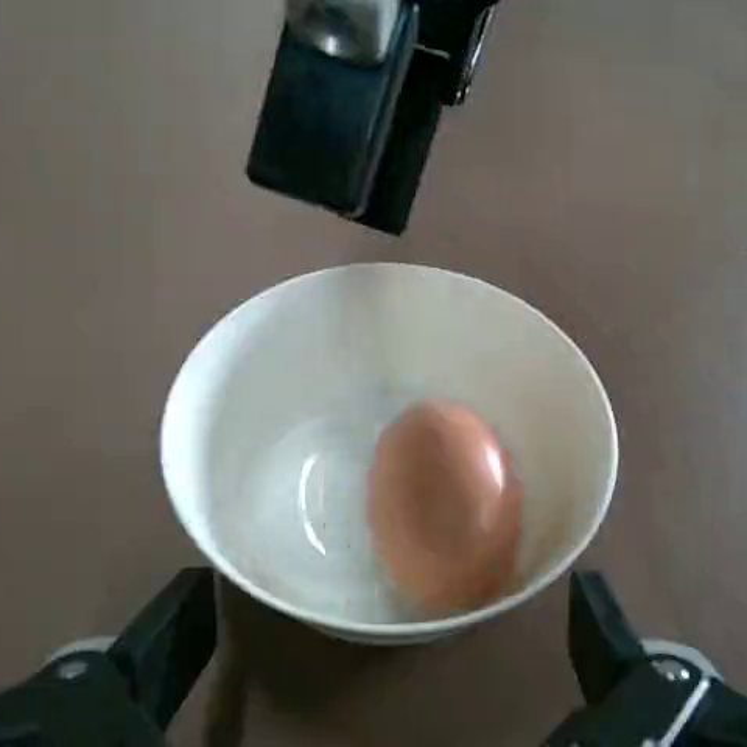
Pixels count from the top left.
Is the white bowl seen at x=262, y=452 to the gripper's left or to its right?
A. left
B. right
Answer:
A.
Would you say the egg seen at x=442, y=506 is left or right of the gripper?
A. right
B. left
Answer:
A.
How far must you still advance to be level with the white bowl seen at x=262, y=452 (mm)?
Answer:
22 mm
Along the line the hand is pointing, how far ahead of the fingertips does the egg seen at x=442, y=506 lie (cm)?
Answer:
1.1 cm
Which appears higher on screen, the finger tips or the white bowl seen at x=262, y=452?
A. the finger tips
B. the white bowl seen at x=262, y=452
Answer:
B.
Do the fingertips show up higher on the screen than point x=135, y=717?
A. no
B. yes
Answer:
B.
